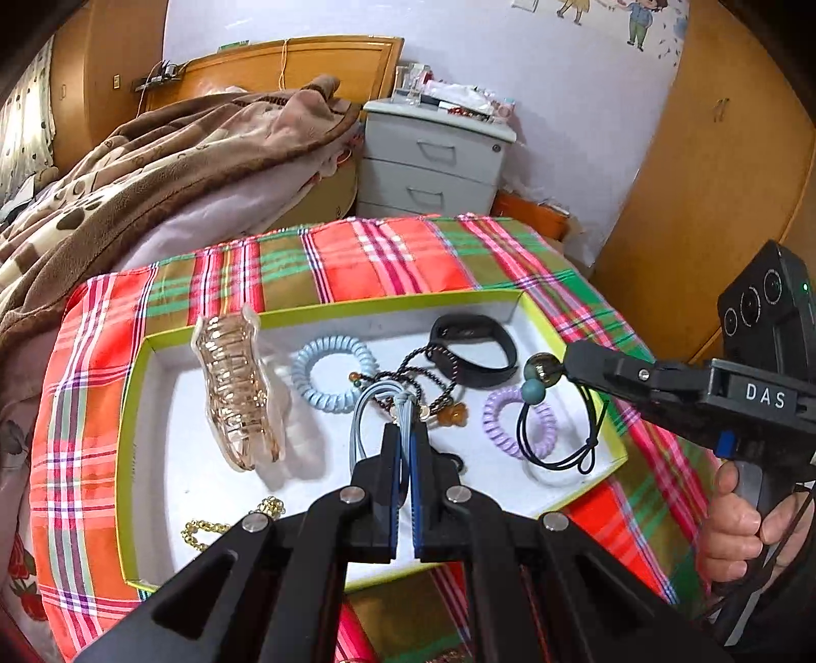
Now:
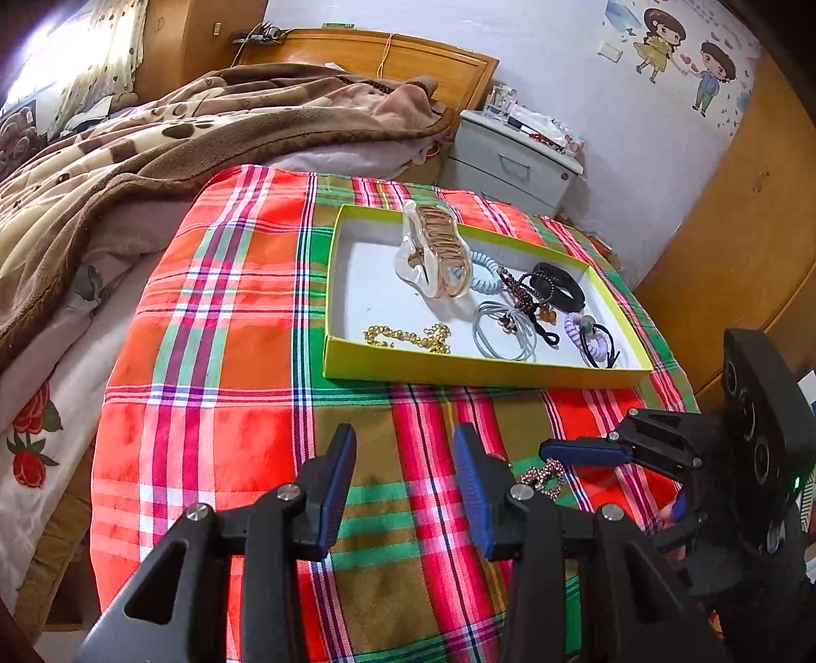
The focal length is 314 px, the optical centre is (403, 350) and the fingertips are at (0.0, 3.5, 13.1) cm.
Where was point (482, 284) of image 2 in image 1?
[335, 401]
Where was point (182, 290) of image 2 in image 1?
[47, 485]
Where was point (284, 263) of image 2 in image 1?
[112, 432]
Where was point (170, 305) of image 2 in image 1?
[44, 503]
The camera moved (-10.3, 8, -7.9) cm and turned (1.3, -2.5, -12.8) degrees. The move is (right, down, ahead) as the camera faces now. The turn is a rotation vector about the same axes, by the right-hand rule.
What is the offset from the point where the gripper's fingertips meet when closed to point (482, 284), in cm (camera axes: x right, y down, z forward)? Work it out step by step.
In image 1: (335, 401)
Lens distortion: small
Without the rotation = (335, 401) rotated by (-1.3, 2.5, 12.8) degrees = (339, 393)
Disparity in x = 339 - 482 = -143 px
Pixels from centre = 339 - 403 = -64 px
Depth = (focal length * move right - pixels from centre * move ahead) / disparity = (314 * (-10.3) - (-64) * (-7.9)) / (-143) = (-3234.2 - 505.6) / (-143) = -3739.8 / (-143) = 26.2 cm
Right of the camera ~ 6.9 cm
Down from the camera ~ -5.8 cm
From the fingertips = (right, down, depth) - fingertips = (6.9, -5.8, 26.2) - (0.0, 3.5, 13.1) = (6.9, -9.3, 13.1) cm
Between the fingers? no
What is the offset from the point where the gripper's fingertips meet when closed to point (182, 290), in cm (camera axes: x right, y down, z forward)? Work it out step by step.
In image 1: (47, 485)
Lens distortion: too large to triangulate
Depth by eye ~ 17.6 cm
Right of the camera ~ -15.3 cm
Down from the camera ~ -4.2 cm
From the fingertips = (right, down, depth) - fingertips = (-15.3, -4.2, 17.6) - (0.0, 3.5, 13.1) = (-15.3, -7.7, 4.5) cm
Between the fingers? no
